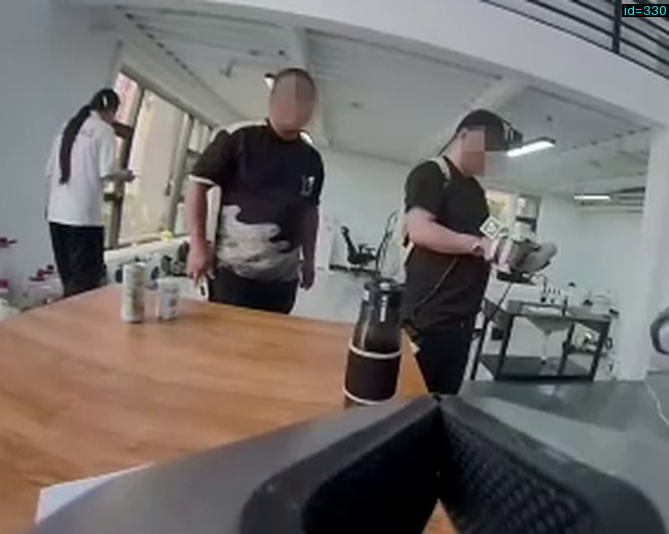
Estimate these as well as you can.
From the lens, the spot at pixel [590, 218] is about 493 centimetres away.
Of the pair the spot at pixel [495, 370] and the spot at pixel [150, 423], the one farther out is the spot at pixel [495, 370].
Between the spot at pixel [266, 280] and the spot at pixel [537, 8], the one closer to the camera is the spot at pixel [266, 280].
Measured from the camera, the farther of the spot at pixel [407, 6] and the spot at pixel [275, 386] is the spot at pixel [407, 6].
